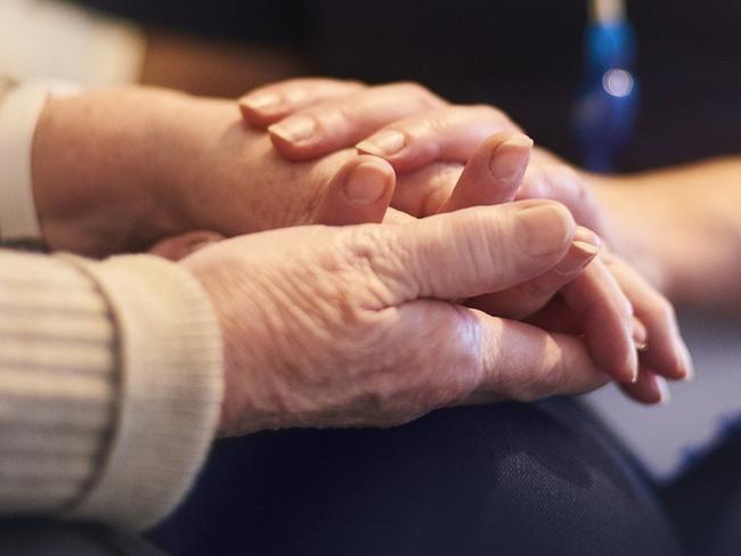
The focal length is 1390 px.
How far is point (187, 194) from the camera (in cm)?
66.5
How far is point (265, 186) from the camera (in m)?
0.639
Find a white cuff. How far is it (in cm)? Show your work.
Location: (155, 390)
Edges: (146, 526), (164, 262)
Apparent size = sqrt((164 - 146)**2 + (526 - 262)**2) = 265 px
Real size ~ 9.0 cm
Depth = focal length * real size / apparent size = 1390 * 9.0 / 265 = 47.2 cm
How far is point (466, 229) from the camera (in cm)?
52.8
